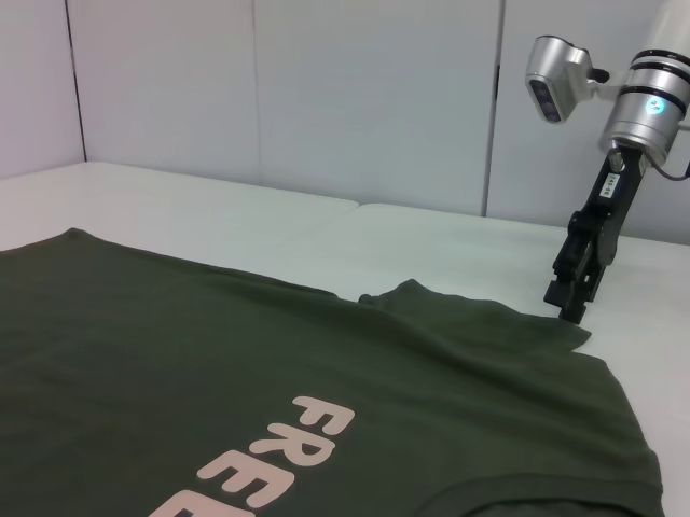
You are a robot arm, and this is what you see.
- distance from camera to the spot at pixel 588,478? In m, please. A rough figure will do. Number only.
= 0.37
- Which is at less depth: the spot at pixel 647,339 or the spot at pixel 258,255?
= spot at pixel 647,339
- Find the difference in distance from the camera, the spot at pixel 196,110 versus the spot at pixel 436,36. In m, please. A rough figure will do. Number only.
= 0.21
